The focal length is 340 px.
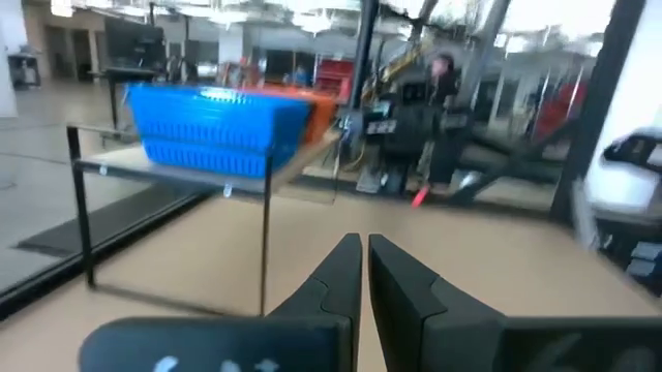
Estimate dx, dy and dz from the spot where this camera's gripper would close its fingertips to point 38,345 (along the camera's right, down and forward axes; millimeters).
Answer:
(-235, 100, 143)

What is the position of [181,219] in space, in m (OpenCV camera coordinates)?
(-0.203, 0.040, 0.444)

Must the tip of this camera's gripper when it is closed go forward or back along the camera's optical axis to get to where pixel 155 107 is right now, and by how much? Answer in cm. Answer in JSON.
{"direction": "forward", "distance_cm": 20.1}

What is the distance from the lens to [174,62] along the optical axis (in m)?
3.019

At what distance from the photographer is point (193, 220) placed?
1.457 feet

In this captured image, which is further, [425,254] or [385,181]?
[385,181]

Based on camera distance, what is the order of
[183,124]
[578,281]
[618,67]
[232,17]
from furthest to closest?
[232,17], [618,67], [578,281], [183,124]

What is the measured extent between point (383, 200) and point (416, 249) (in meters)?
0.147

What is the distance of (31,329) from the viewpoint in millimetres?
266

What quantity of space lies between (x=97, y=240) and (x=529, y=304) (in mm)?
481

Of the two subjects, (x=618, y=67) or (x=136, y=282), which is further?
(x=618, y=67)

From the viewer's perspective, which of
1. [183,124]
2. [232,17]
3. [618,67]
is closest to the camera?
[183,124]

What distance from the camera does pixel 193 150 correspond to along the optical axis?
316mm

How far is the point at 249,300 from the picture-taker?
32.0 centimetres

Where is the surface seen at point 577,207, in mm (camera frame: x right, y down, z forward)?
(451, 33, 613)

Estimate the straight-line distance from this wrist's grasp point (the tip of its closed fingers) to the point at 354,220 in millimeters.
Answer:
376

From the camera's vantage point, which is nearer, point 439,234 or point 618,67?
point 439,234

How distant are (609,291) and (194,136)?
19.24 inches

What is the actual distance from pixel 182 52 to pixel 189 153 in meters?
3.165

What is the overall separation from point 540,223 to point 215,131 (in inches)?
20.27

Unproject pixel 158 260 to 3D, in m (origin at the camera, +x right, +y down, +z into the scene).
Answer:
(-0.189, 0.077, 0.359)

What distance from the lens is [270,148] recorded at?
306mm

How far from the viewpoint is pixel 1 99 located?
3142 mm

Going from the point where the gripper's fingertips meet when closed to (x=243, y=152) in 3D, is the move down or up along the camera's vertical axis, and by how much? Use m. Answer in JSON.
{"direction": "up", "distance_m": 0.053}

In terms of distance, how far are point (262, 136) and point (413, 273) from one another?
25.1 centimetres

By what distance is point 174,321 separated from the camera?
0.115 feet

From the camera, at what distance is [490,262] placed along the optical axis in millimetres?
419
